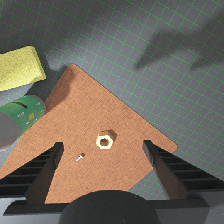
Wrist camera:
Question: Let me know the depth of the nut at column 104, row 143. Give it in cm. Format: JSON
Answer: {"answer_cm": 34.4}

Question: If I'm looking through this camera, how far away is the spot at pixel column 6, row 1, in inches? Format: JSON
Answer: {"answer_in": 9.1}

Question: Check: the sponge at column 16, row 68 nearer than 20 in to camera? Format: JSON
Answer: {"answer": true}

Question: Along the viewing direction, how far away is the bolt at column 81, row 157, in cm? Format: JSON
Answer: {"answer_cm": 35.1}

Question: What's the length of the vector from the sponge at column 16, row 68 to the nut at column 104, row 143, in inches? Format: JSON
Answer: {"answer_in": 10.3}

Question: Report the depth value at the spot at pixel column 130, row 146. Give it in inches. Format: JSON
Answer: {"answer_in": 14.3}

